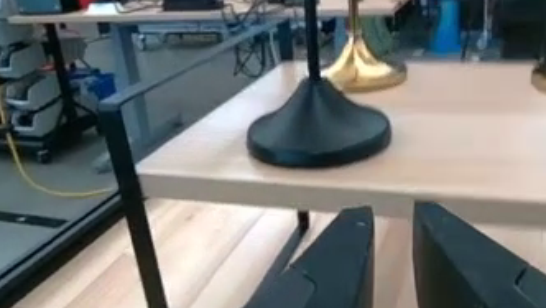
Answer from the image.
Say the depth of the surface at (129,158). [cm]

24.4 centimeters

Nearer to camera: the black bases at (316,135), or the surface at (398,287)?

the black bases at (316,135)

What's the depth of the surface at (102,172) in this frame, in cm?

285.0 centimeters

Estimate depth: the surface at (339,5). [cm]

208.8 centimeters

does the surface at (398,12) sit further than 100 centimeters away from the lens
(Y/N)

Y

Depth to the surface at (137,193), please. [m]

0.248 meters

